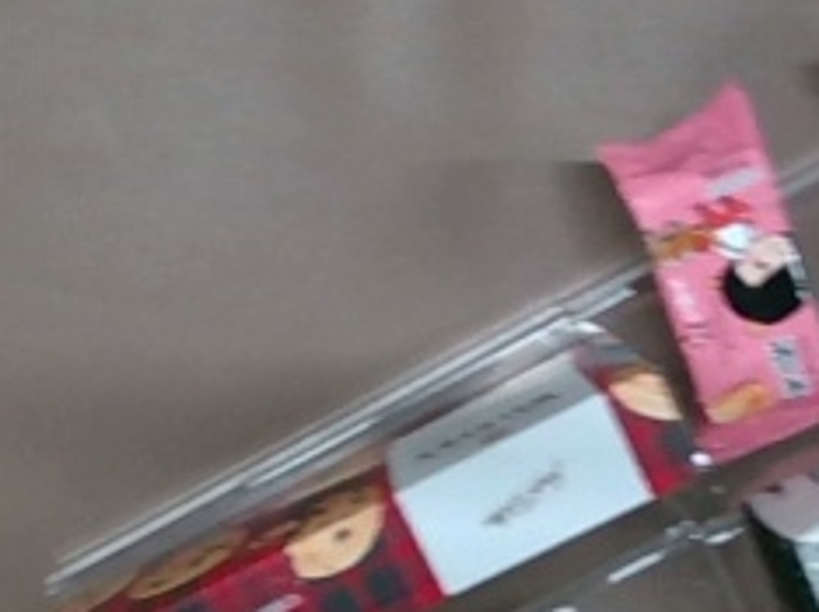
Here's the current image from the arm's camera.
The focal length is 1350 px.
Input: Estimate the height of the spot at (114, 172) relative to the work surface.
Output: About 0.0 cm.
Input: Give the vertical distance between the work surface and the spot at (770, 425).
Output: About 6.1 cm.
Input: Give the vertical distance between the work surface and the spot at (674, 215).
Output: About 6.7 cm.
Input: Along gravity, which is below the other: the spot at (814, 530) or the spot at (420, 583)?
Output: The spot at (420, 583).
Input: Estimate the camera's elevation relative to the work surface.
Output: About 54.2 cm.
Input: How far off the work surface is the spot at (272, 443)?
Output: About 0.0 cm.
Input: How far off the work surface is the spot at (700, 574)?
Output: About 3.0 cm.
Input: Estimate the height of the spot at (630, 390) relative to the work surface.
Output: About 11.2 cm.
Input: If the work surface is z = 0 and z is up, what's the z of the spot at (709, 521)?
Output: About 5.0 cm.
